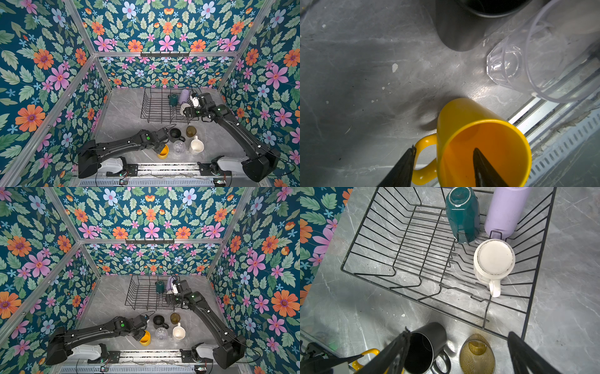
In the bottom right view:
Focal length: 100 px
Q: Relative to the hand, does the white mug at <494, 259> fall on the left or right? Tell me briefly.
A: The white mug at <494, 259> lies to the gripper's right.
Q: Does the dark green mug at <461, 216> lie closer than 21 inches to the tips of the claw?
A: Yes.
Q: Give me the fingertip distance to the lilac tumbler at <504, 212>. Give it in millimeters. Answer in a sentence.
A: Measured at the fingertips, my distance to the lilac tumbler at <504, 212> is 239 millimeters.
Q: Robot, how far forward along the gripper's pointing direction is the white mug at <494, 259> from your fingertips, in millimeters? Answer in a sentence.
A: In the pointing direction, the distance still to close between the jaws and the white mug at <494, 259> is 141 millimeters.
